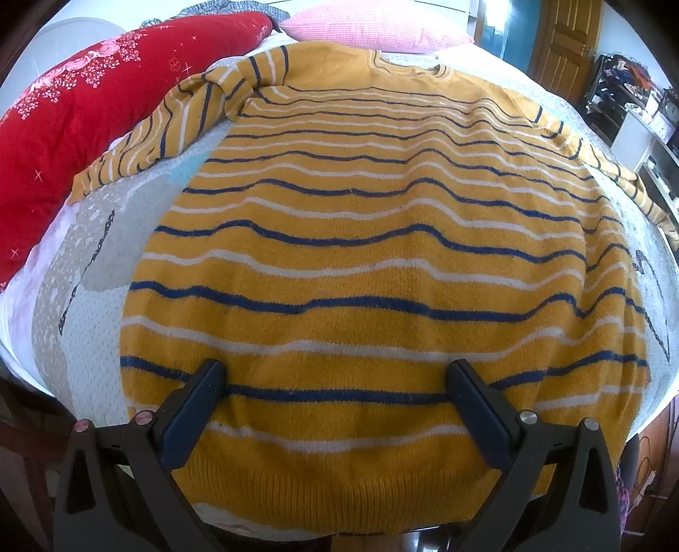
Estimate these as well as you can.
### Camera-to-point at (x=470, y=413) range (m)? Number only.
0.08

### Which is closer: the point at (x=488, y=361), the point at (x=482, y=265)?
point at (x=488, y=361)

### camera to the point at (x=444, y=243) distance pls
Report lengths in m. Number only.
0.12

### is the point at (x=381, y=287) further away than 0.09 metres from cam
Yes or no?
Yes.

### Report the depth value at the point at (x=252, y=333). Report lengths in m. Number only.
0.11

